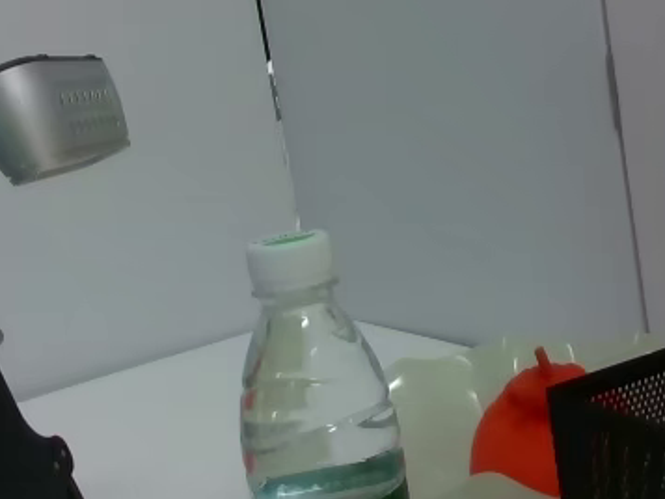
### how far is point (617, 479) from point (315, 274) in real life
124 mm

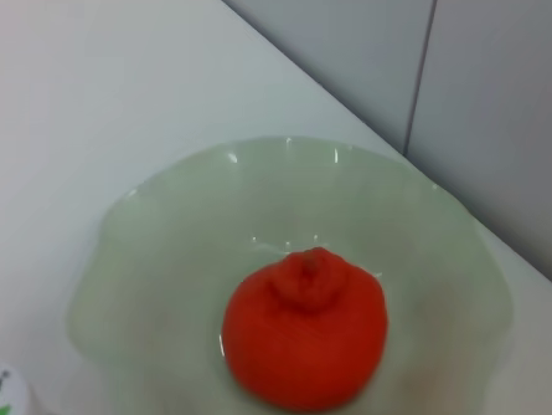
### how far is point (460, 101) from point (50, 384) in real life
285 mm

